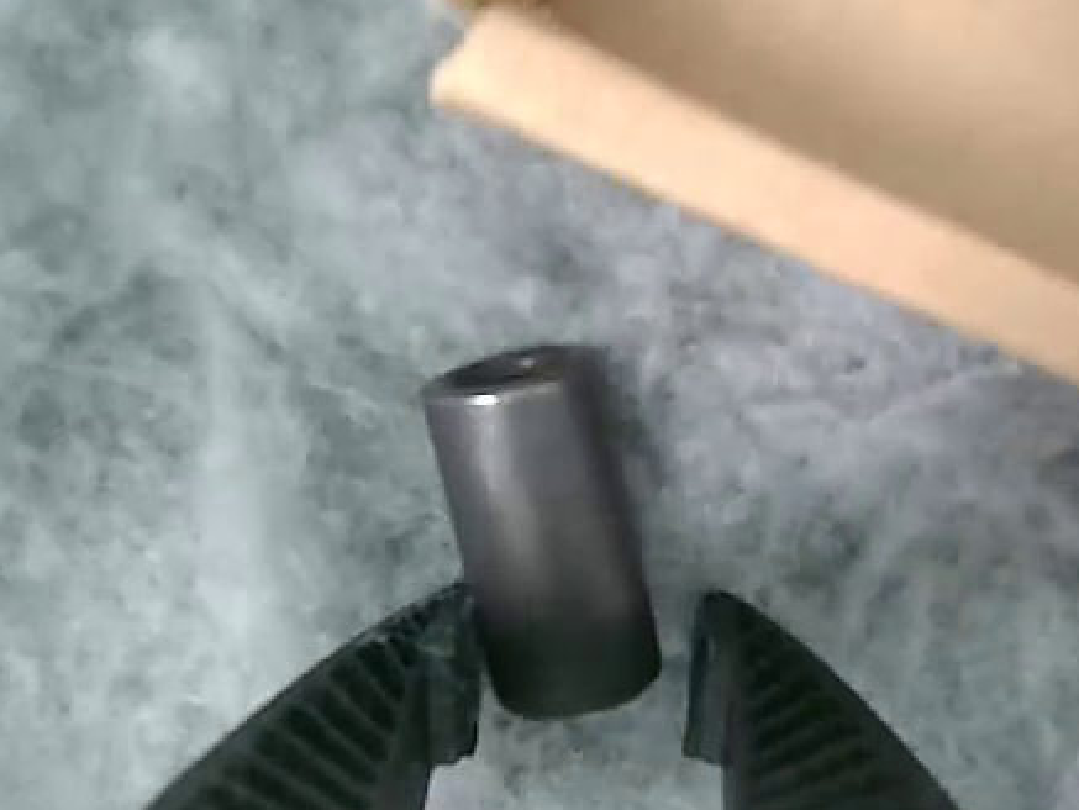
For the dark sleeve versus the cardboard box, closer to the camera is the cardboard box.
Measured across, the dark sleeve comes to 2.0 centimetres.
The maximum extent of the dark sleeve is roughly 4.0 centimetres.
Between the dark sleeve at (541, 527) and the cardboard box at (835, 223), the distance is 4.6 centimetres.
